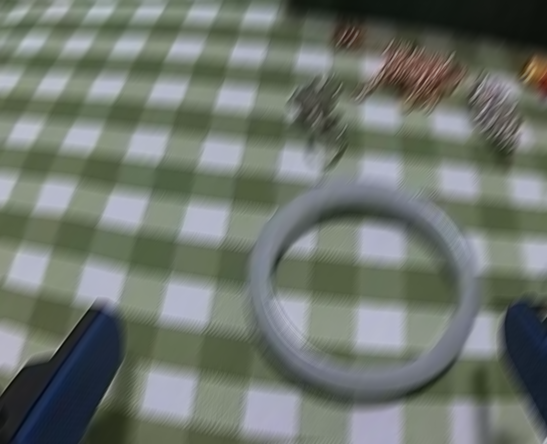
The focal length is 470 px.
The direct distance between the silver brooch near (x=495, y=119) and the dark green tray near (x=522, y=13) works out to 68 millimetres.
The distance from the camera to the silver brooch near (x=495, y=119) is 168 millimetres.
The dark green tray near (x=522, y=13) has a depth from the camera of 185 millimetres.
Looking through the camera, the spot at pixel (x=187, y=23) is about 211 millimetres away.
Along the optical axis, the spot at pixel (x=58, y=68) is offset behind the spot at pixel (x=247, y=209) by 40 millimetres.
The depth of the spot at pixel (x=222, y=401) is 123 millimetres.
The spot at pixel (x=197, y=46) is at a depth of 201 millimetres.
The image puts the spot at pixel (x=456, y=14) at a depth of 196 millimetres.
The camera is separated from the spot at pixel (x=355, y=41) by 200 millimetres.
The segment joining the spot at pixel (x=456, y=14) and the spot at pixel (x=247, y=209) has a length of 140 millimetres.
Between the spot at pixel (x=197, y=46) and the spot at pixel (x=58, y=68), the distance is 67 millimetres.
